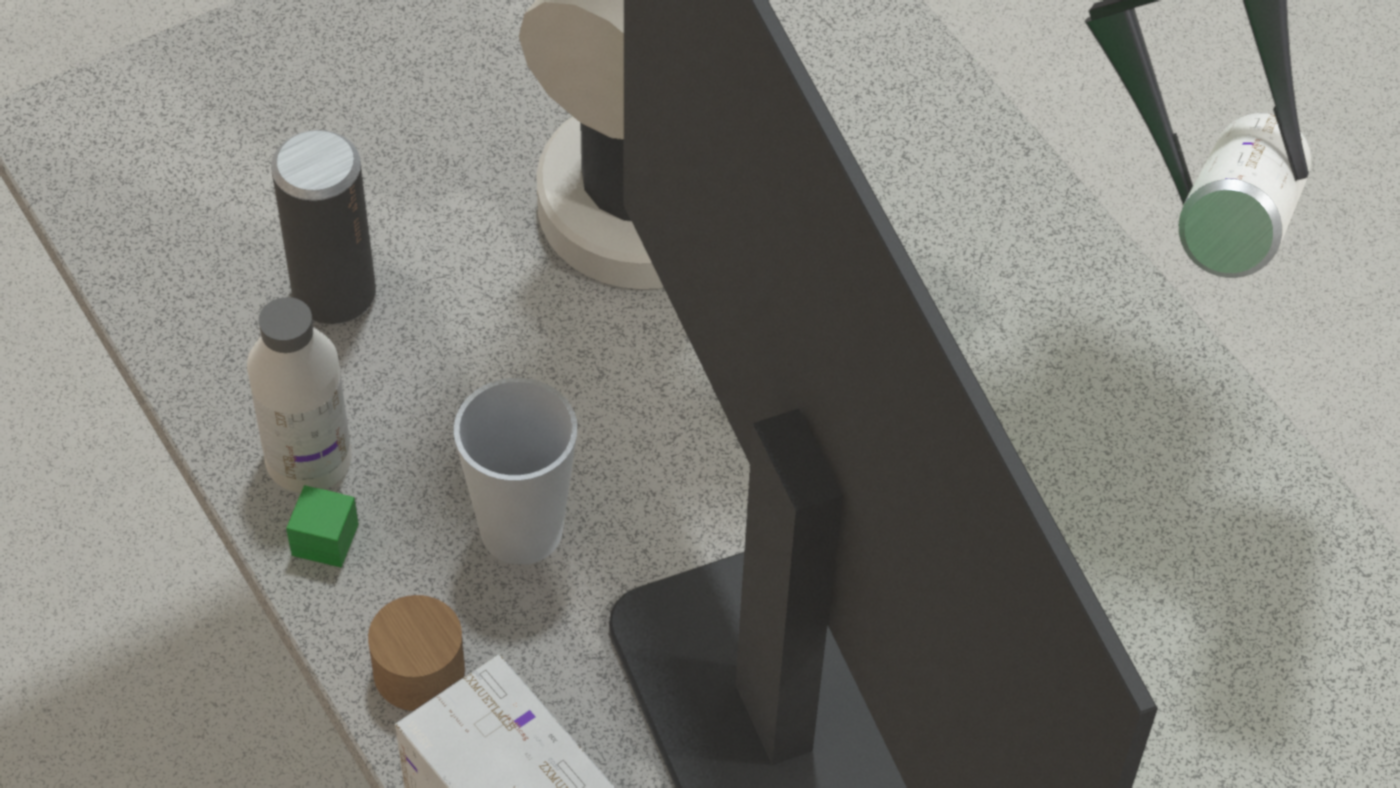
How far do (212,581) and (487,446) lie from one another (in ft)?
2.679

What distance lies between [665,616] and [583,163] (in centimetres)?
30.7

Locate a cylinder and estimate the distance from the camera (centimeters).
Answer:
(415, 650), 159.6 centimeters

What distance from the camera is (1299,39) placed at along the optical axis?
2779 mm

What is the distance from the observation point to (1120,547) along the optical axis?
1.693 m

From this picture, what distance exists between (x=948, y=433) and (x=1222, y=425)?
1.937 ft

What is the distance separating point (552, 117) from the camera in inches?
73.76

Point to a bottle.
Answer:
(298, 399)

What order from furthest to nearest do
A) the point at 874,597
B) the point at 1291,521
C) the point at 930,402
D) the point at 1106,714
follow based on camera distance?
the point at 1291,521 → the point at 874,597 → the point at 930,402 → the point at 1106,714

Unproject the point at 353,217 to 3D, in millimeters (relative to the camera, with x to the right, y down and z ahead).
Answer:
(-208, -106, 1696)

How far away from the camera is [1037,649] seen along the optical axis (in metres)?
1.170

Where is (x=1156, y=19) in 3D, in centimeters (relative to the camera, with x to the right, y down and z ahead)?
(45.1, -37.0, 279.0)

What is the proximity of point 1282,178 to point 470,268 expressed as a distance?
22.02 inches

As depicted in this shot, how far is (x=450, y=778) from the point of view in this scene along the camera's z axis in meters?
1.509

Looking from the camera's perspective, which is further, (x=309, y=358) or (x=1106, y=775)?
(x=309, y=358)

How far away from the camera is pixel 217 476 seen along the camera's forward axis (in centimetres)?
170.8

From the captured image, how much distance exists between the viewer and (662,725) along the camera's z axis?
1.608m

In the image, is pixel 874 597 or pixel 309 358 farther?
pixel 309 358

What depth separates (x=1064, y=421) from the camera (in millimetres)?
1744
